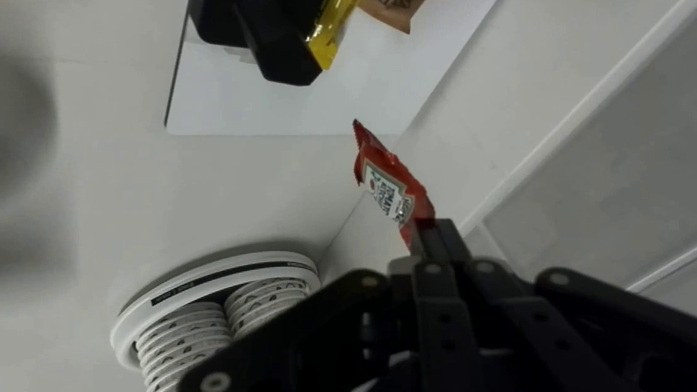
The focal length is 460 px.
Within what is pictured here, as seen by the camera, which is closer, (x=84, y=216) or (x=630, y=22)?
(x=630, y=22)

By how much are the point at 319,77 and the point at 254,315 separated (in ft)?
0.798

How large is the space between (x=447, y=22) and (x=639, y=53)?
0.119 m

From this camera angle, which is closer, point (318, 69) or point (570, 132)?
point (318, 69)

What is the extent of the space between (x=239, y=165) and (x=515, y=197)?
207 millimetres

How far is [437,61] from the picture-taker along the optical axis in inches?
13.37

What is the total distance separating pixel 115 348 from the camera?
0.439 m

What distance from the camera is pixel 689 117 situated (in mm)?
238

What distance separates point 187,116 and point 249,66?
51mm

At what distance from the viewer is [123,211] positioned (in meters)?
0.336

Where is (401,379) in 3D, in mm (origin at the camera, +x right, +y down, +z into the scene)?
(10, 36, 88)

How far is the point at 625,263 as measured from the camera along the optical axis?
273 mm

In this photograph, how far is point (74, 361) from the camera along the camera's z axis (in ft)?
1.598

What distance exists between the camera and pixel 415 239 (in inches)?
6.13

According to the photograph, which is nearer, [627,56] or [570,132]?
[627,56]

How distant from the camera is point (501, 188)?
32.7cm

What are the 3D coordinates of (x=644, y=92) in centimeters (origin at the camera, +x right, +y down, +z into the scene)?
(16.7, -5.8, 25.4)
